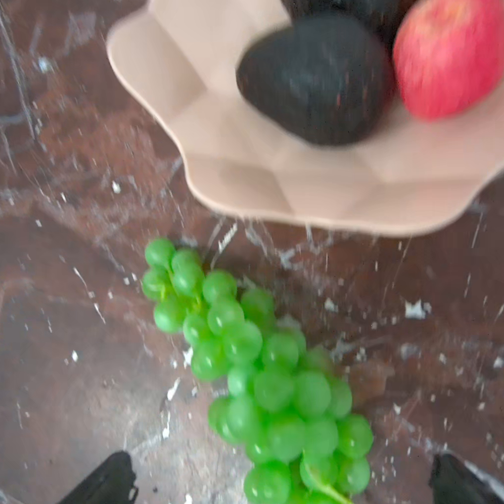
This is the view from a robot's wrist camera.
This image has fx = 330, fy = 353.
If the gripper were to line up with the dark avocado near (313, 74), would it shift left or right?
right
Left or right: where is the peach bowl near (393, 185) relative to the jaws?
right
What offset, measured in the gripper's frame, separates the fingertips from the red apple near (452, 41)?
right: 0.083 m, then up: 0.111 m, then forward: 0.131 m
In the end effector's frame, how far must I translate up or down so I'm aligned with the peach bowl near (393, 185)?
up: 0.048 m
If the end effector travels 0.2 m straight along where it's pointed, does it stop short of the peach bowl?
no
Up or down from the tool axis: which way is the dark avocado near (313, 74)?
up
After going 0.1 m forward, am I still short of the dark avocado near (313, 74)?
yes
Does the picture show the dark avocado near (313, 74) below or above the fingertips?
above
